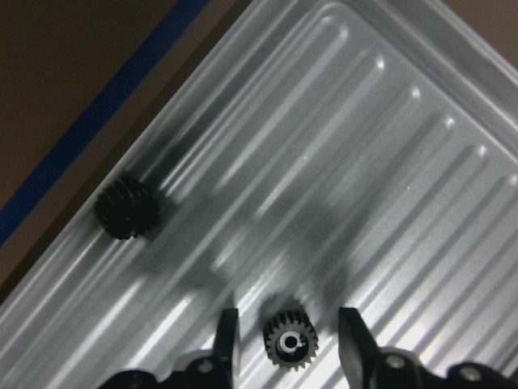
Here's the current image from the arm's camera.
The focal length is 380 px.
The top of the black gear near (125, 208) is 2.0cm above the work surface.
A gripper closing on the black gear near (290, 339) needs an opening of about 2.2cm.
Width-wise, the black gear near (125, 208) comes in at 2.1cm.
